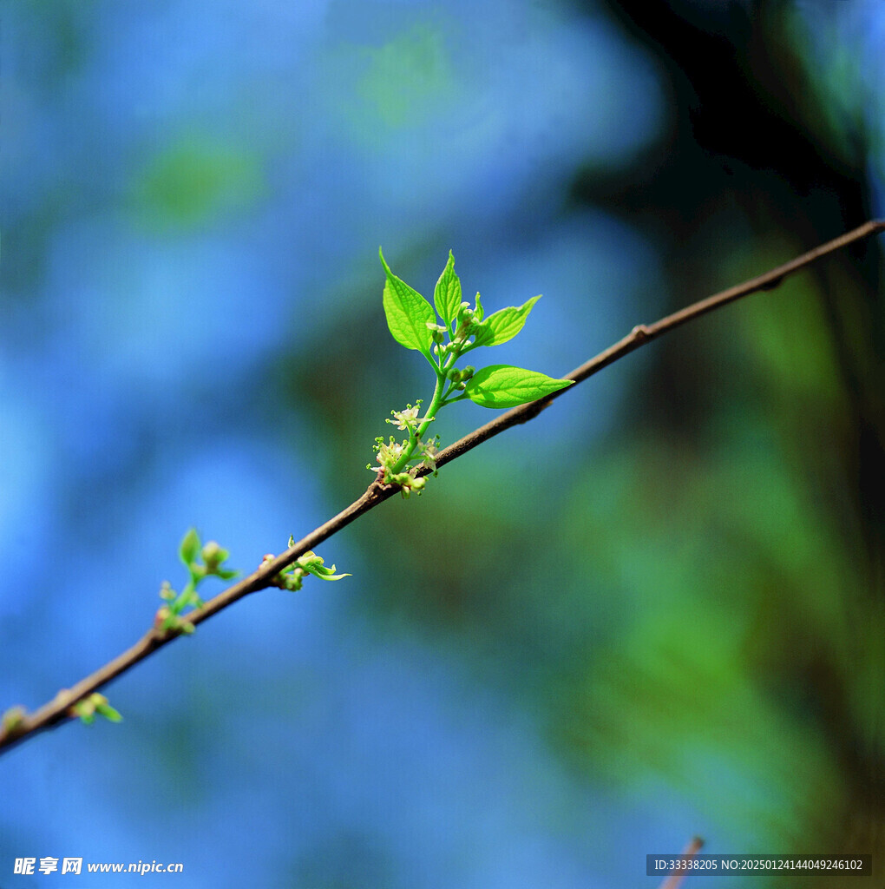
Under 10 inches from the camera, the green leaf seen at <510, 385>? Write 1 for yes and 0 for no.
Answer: 1
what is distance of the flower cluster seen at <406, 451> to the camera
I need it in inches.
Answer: 5.8
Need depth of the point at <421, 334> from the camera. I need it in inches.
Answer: 5.9
